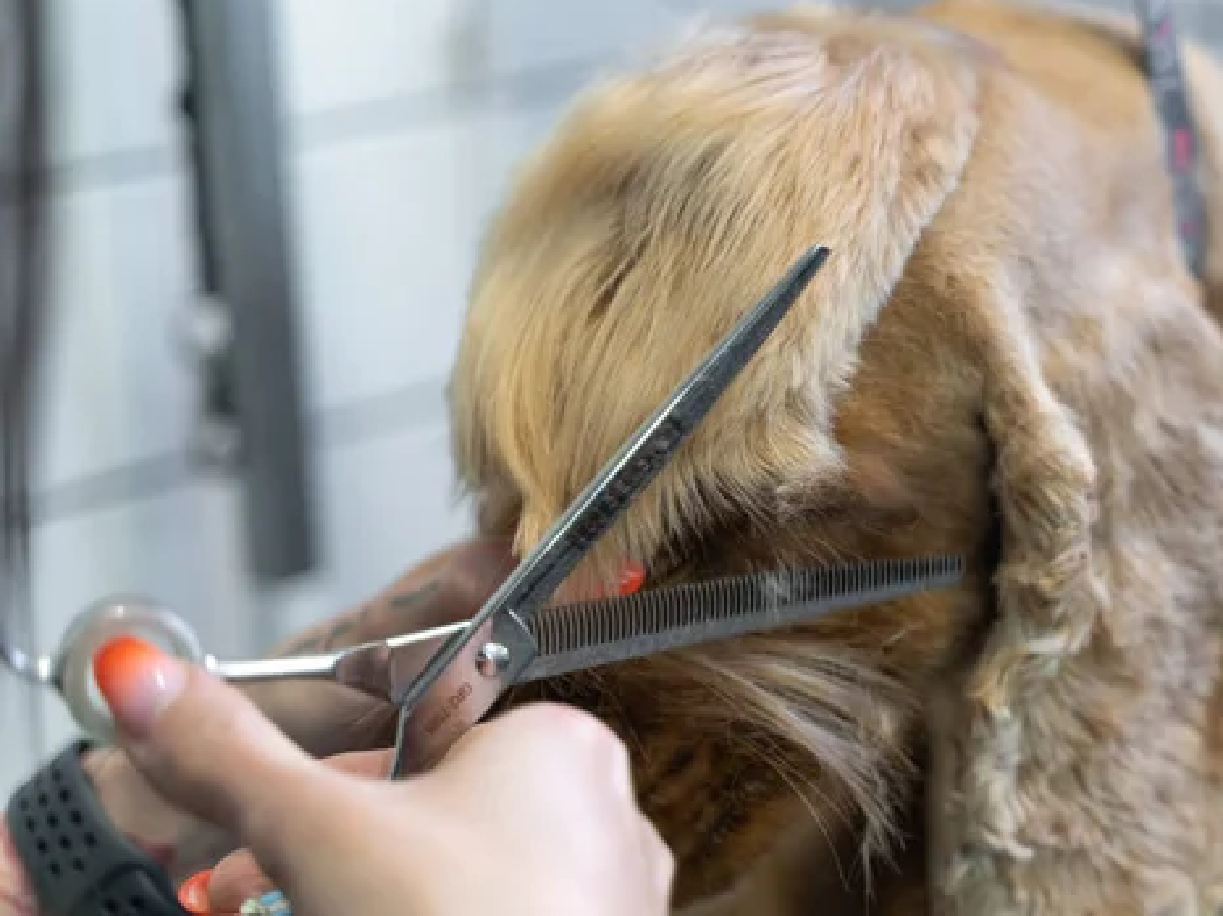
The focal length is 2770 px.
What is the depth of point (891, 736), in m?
0.58
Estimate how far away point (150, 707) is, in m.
0.46
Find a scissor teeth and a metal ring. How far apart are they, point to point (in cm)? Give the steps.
Scissor teeth: pixel (720, 610), depth ≈ 53.7 cm
Metal ring: pixel (98, 636), depth ≈ 49.6 cm
Gap across the image ≈ 11.0 cm
Depth gap = 53.7 - 49.6 = 4.1 cm
Total distance = sqrt(gap across the image^2 + depth gap^2) = sqrt(11.0^2 + 4.1^2) = 11.7 cm
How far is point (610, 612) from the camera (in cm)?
52.1
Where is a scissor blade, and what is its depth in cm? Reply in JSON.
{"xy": [570, 539], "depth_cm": 51.2}
